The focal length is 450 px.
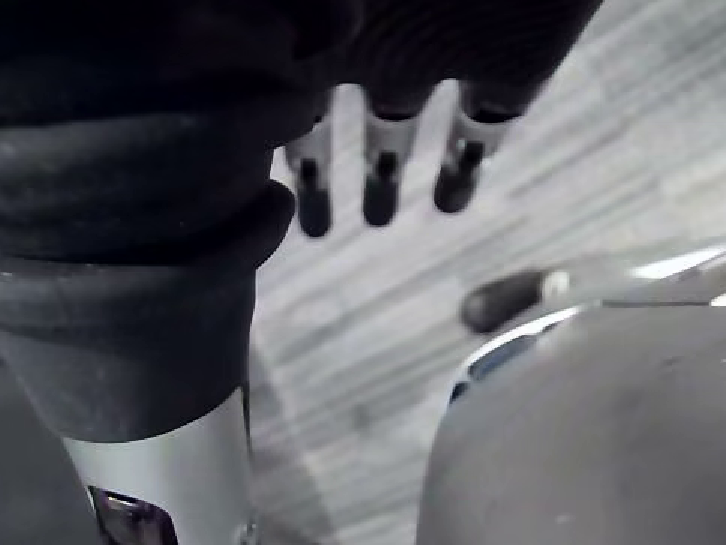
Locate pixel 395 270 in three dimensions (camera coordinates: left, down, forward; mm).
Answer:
(-41, -3, 593)

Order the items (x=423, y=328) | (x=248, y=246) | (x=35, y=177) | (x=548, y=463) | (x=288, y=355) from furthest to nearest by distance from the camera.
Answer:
(x=288, y=355) → (x=423, y=328) → (x=548, y=463) → (x=248, y=246) → (x=35, y=177)

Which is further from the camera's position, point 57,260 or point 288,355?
point 288,355

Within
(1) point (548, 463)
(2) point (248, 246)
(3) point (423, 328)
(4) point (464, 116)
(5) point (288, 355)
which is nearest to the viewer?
(2) point (248, 246)

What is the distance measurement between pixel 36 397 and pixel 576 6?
0.103 metres

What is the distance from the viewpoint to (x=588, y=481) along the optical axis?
9.8 cm

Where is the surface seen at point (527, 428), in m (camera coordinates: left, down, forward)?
(-0.043, 0.041, 0.122)

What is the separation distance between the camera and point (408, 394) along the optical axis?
1.934ft

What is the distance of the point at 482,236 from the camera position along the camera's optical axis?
55.6cm

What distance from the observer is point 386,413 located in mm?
599

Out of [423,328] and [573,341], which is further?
[423,328]

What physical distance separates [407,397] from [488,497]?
0.495m

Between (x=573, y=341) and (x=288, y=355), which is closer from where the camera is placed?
(x=573, y=341)

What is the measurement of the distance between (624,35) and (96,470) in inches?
24.27

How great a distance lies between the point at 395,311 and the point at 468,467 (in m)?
0.474

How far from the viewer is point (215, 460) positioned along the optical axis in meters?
0.072

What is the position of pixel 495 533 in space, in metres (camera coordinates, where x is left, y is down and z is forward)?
(-0.028, 0.055, 0.098)

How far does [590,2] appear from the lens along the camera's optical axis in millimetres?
83

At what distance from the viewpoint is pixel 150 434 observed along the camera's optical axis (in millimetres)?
64

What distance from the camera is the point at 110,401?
0.059m

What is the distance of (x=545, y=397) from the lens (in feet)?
0.432

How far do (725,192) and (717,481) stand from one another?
1.572 ft
